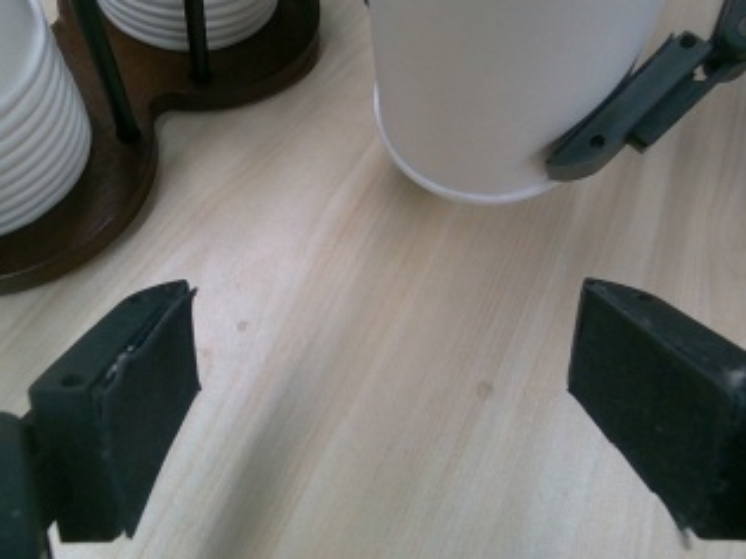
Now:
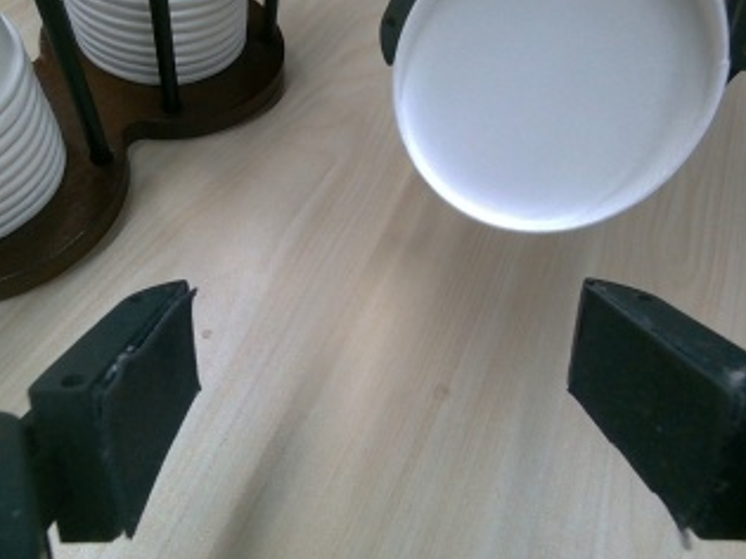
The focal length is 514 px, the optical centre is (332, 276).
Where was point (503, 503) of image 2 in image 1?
[546, 506]
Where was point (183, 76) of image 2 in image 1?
[214, 42]
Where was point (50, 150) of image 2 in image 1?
[76, 130]
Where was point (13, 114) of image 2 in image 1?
[36, 95]
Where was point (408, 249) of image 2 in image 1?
[451, 234]
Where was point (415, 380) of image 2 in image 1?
[458, 376]
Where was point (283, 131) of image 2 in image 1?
[318, 101]
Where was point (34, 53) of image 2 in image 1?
[53, 15]
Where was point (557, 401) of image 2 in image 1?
hidden
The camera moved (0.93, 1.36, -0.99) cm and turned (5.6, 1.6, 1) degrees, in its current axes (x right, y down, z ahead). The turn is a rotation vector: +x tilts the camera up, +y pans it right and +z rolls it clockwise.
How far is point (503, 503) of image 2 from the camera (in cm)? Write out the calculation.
In image 1: (546, 506)
Lens distortion: small
With the camera's turn undone = (546, 506) rotated by (-5.6, -1.6, -1) degrees = (544, 562)
Disparity in y = 562 - 503 = 59 px
Pixels from centre = 562 - 276 = 286 px
Depth = (focal length * move down - pixels from centre * move ahead) / disparity = (514 * 1.36 - 286 * (-0.99)) / 59 = (699.04 - (-283.14)) / 59 = 982.18 / 59 = 16.6 cm
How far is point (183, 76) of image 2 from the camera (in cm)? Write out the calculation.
In image 1: (214, 42)
Lens distortion: small
With the camera's turn undone = (214, 42) rotated by (-5.6, -1.6, -1) degrees = (200, 101)
Disparity in y = 101 - 76 = 25 px
Pixels from centre = 101 - 276 = -175 px
Depth = (focal length * move down - pixels from centre * move ahead) / disparity = (514 * 1.36 - (-175) * (-0.99)) / 25 = (699.04 - 173.25) / 25 = 525.79 / 25 = 21.0 cm
